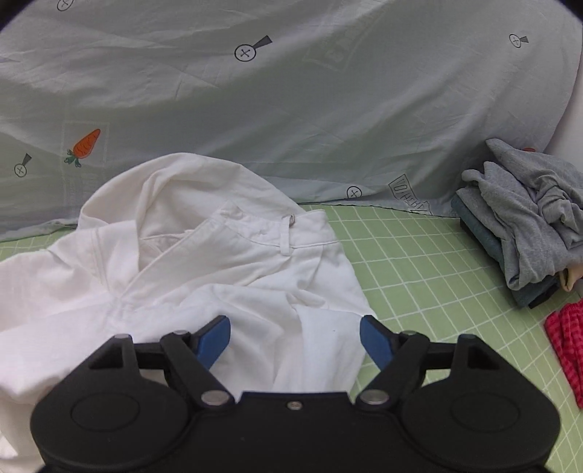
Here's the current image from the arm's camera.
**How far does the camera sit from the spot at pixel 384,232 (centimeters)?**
That's 42.4cm.

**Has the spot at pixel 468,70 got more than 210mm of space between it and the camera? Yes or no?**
Yes

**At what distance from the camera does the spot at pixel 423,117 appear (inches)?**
14.8in or so.

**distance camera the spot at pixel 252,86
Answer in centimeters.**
The camera is 31.9cm from the spot at pixel 252,86.

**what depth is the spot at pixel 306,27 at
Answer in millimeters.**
About 270mm from the camera.

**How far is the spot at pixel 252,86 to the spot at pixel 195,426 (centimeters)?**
That's roughly 38.4cm.

